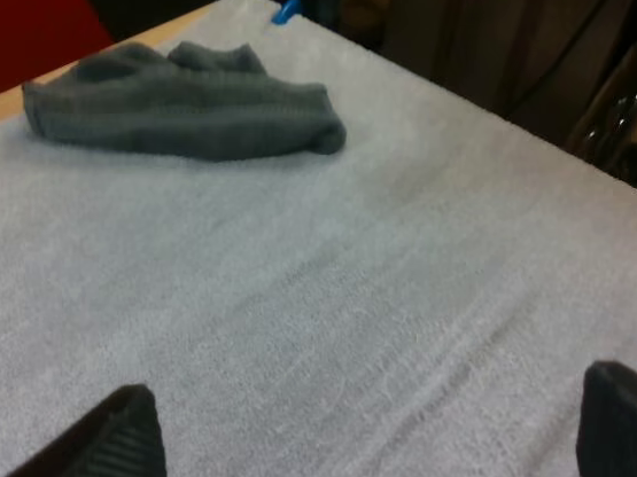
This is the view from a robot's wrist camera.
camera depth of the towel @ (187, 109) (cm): 60.6
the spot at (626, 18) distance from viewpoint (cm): 101.5
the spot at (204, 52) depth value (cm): 66.3
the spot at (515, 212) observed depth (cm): 59.5
